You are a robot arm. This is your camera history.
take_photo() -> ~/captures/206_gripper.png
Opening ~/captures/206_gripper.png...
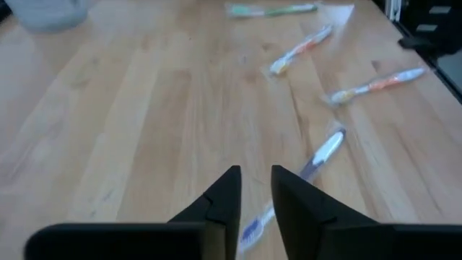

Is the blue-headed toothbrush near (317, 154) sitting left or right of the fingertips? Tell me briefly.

I'd say right.

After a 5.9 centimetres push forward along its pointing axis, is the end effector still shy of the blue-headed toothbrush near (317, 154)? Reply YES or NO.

YES.

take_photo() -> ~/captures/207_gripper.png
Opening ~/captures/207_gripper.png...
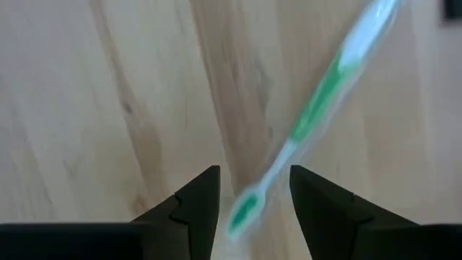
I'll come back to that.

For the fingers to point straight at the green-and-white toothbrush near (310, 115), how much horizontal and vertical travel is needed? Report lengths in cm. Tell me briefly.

Adjust 3.5 centimetres right and 1.8 centimetres up.

